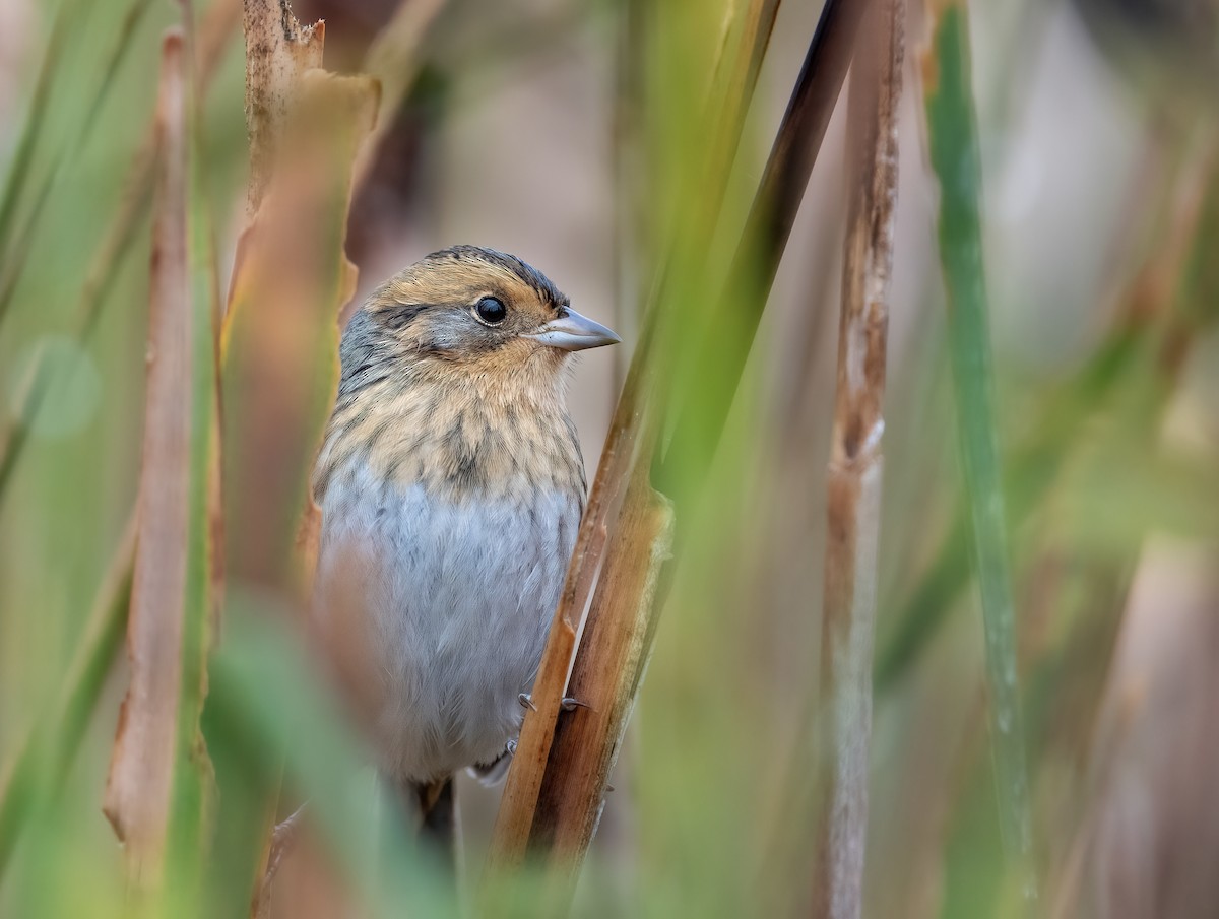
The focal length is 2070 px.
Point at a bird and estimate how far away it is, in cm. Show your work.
Pixel: (449, 513)
Edges: (425, 830), (468, 245)
Size in the image = sqrt((468 - 425)^2 + (830 - 245)^2) = 587 px
Real size ≈ 7.4 cm
Distance = focal length * real size / size in the image = 2070 * 7.4 / 587 = 26.1 cm
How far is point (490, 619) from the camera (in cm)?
26.0
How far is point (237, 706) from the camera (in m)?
0.174
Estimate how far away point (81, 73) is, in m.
0.197
